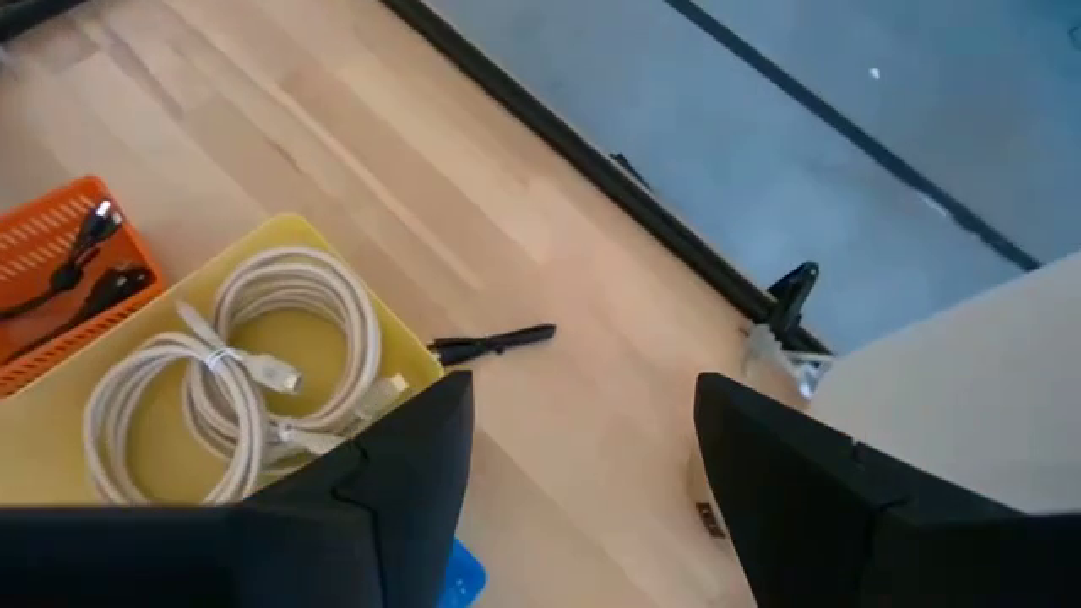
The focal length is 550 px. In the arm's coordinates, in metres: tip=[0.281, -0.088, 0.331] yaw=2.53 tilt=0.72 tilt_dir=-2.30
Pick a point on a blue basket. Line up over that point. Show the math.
Blue basket: pixel (467, 576)
Spot straight below the gripper: (506, 477)
Offset right in the image ≈ -0.027 m
Offset up in the image ≈ -0.066 m
Image right, in the arm's axes = (cos(yaw), sin(yaw)) = (cos(2.53), sin(2.53)) = (-0.819, 0.574)
Image up, in the arm's axes = (-sin(yaw), cos(yaw)) = (-0.574, -0.819)
Move = offset right · image right + offset up · image up = -0.027 · (-0.819, 0.574) + (-0.066) · (-0.574, -0.819) = (0.060, 0.039) m
Target = tip + move = (0.281, -0.088) + (0.060, 0.039) = (0.341, -0.049) m
Distance to move = √(0.060² + 0.039²) = 0.072 m
Lined up already (within 0.02 m)? 0.072 ≥ 0.02, so no
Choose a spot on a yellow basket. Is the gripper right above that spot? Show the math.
Yellow basket: pixel (178, 470)
Spot straight below the gripper: (506, 477)
Offset right in the image ≈ -0.246 m
Offset up in the image ≈ 0.003 m
Image right, in the arm's axes = (cos(yaw), sin(yaw)) = (cos(2.53), sin(2.53)) = (-0.819, 0.574)
Image up, in the arm's axes = (-sin(yaw), cos(yaw)) = (-0.574, -0.819)
Move = offset right · image right + offset up · image up = -0.246 · (-0.819, 0.574) + 0.003 · (-0.574, -0.819) = (0.200, -0.144) m
Target = tip + move = (0.281, -0.088) + (0.200, -0.144) = (0.481, -0.232) m
Distance to move = √(0.200² + (-0.144)²) = 0.246 m
Lined up (within 0.02 m)? 0.246 ≥ 0.02, so no
